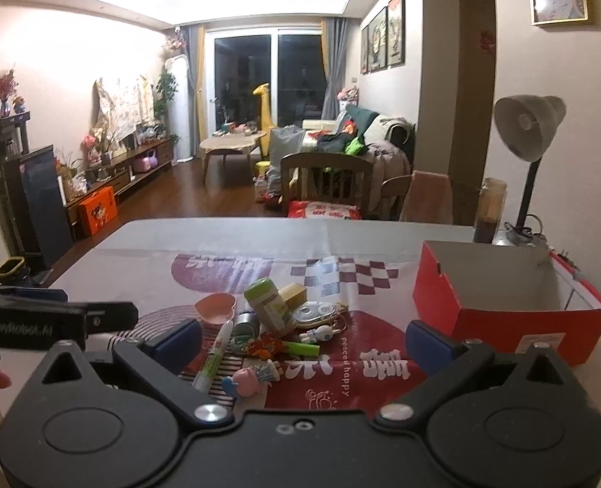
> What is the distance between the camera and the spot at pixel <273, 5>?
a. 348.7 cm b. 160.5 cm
a
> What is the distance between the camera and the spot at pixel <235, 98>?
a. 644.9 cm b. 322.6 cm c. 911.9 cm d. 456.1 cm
d
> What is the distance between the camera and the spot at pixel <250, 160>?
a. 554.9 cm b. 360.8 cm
b
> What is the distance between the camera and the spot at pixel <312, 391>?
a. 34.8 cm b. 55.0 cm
a
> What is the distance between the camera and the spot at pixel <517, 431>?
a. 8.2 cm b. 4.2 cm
b
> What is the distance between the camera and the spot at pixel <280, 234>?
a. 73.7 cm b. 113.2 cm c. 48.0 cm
a
